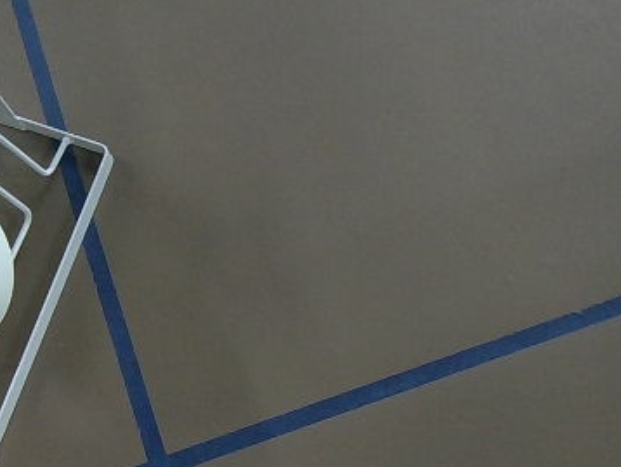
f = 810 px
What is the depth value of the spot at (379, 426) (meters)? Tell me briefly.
The spot at (379, 426) has a depth from the camera of 0.413 metres.

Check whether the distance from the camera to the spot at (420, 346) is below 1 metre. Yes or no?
Yes

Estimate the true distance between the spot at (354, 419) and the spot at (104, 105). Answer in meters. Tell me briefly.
The spot at (354, 419) and the spot at (104, 105) are 0.227 metres apart.

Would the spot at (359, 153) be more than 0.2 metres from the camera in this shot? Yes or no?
Yes

